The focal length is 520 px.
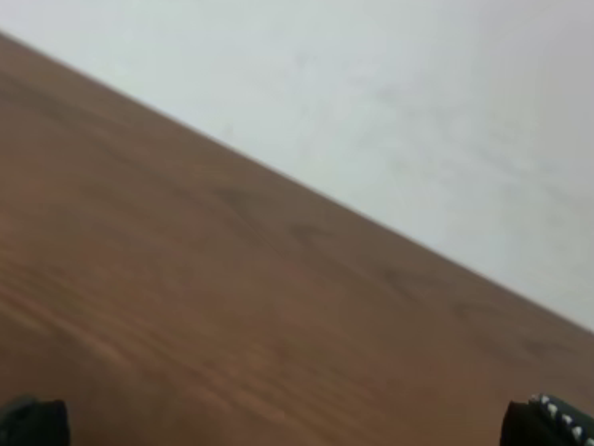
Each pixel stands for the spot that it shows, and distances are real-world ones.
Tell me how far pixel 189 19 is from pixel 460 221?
1.292ft

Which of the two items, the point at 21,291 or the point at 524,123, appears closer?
the point at 21,291

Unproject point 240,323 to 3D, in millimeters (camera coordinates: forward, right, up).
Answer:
(414, -46, -81)

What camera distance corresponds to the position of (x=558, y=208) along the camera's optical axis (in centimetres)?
62.9

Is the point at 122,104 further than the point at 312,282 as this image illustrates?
Yes

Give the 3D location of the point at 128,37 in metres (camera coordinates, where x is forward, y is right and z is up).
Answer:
(0.570, -0.185, 0.202)

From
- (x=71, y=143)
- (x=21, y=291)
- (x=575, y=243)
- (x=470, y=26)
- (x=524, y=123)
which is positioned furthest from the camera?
(x=575, y=243)

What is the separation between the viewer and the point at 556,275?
67.8 centimetres

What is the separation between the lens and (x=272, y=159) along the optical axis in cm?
62.8

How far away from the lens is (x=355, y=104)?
586mm

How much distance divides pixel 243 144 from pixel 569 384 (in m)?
0.46

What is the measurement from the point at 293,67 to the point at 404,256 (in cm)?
25.6

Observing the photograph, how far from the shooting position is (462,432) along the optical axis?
43.8cm

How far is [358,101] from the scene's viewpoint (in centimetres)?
58.4

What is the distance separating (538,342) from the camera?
0.62 m

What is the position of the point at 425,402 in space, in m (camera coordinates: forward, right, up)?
(0.445, 0.111, -0.155)

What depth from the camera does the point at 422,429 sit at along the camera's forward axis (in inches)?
16.43

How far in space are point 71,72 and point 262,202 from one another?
266mm

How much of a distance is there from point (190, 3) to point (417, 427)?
0.47m

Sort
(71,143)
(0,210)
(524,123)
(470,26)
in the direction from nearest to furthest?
(0,210)
(71,143)
(470,26)
(524,123)

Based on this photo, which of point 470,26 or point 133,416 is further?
point 470,26

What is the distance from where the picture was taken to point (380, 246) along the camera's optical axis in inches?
24.37

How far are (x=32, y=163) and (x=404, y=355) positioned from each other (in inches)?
14.68
